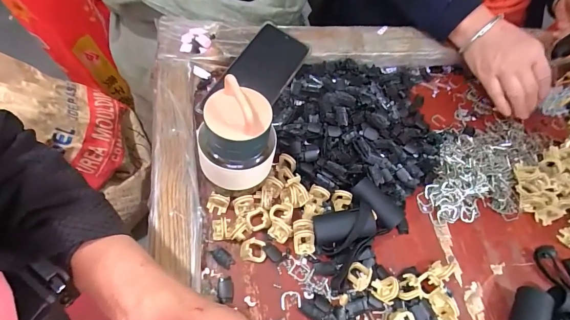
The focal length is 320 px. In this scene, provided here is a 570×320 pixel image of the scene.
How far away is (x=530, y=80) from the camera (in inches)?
16.65

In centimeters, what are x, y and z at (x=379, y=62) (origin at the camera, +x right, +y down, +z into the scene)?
(14.0, -14.4, 47.3)

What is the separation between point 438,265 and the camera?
344mm

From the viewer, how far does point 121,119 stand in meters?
0.847

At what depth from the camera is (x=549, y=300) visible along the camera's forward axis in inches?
12.46

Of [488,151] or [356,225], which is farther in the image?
[488,151]

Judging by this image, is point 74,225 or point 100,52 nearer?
point 74,225

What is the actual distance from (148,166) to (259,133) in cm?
70.2

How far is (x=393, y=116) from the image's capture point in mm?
418

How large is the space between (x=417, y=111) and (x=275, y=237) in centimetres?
27.9

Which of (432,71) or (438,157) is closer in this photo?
(438,157)

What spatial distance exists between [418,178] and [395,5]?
0.405 m

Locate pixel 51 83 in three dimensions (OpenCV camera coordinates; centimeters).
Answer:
(-52.8, -17.3, 72.2)

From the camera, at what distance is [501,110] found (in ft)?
1.485

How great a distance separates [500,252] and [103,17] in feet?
2.934

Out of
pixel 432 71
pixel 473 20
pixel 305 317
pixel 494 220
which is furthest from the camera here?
pixel 432 71

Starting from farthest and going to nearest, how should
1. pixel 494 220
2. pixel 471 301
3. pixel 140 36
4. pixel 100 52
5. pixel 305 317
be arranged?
pixel 100 52 > pixel 140 36 > pixel 494 220 > pixel 471 301 > pixel 305 317

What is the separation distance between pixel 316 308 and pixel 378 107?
0.254m

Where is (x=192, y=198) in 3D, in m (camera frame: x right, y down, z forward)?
(-0.097, 0.040, 0.337)

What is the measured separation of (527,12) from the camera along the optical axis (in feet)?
1.974

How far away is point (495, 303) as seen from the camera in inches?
13.28

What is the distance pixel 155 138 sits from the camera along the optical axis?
0.364m

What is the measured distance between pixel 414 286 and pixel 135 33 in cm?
65.7
